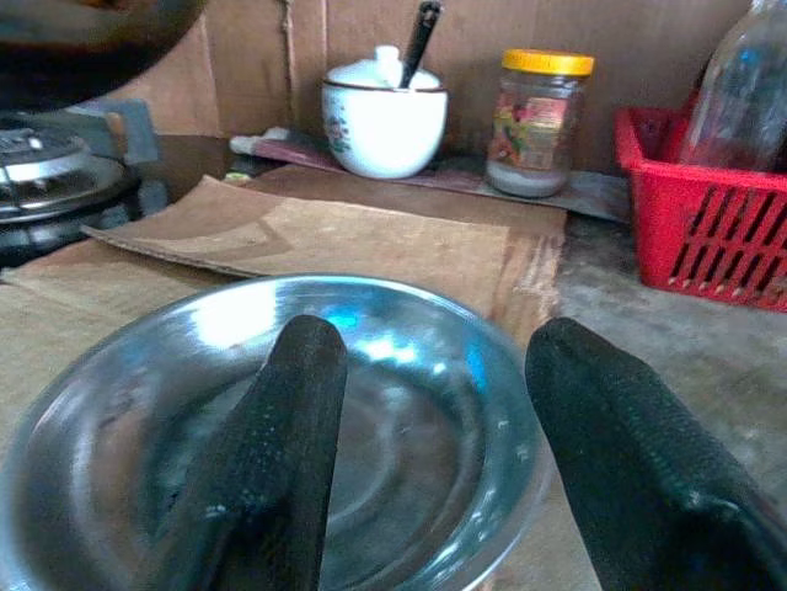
Measured across, the bowl at (384,132) comes to 108 mm.
